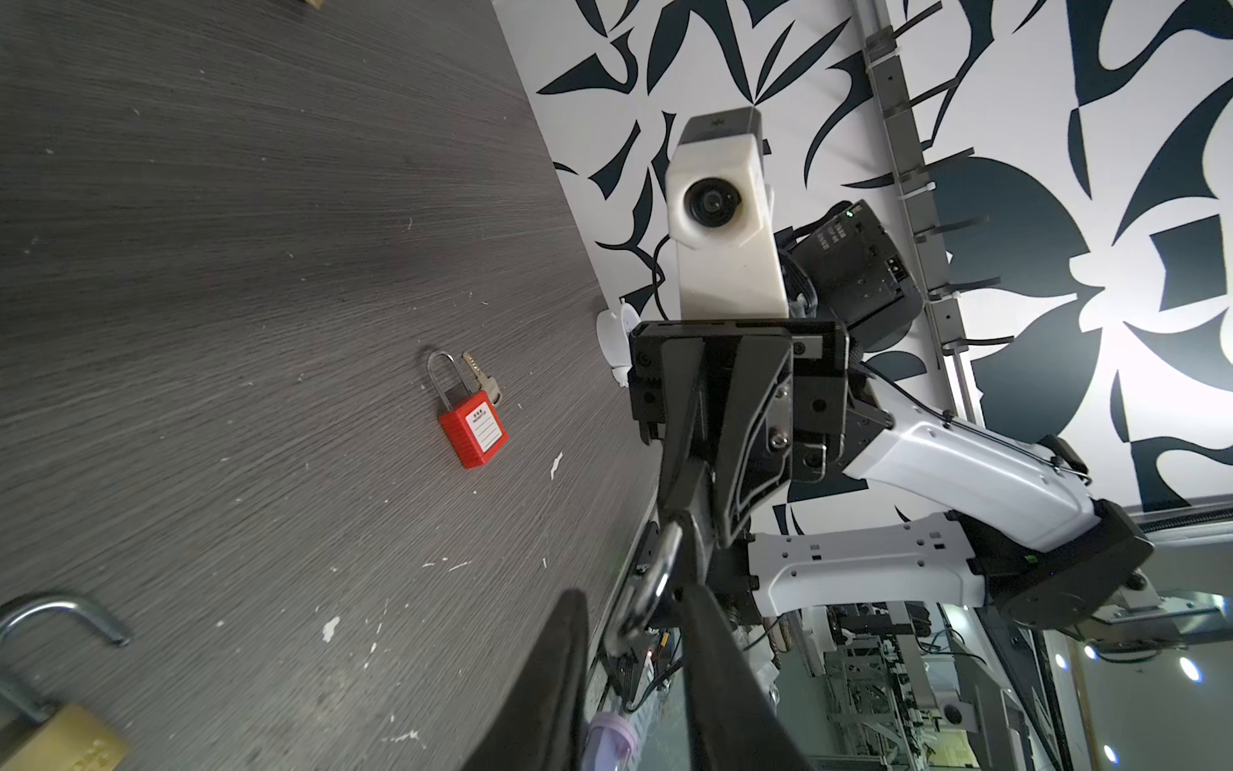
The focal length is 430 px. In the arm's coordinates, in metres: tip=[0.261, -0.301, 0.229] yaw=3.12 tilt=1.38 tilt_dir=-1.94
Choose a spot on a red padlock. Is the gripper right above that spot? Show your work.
Red padlock: pixel (472, 426)
Spot straight below the gripper: (161, 693)
Error right in the image ~ 0.093 m
Error up in the image ~ 0.164 m
Image right, in the arm's axes = (cos(yaw), sin(yaw)) = (cos(3.12), sin(3.12)) = (-1.000, 0.022)
Image up, in the arm's axes = (-sin(yaw), cos(yaw)) = (-0.022, -1.000)
Move = error right * image right + error up * image up = 0.093 * (-1.000, 0.022) + 0.164 * (-0.022, -1.000) = (-0.097, -0.162) m
Target = tip + move = (0.261, -0.301) + (-0.097, -0.162) = (0.164, -0.463) m
Distance to move = sqrt((-0.097)**2 + (-0.162)**2) = 0.189 m
Lined up (within 0.02 m)? 0.189 >= 0.02, so no
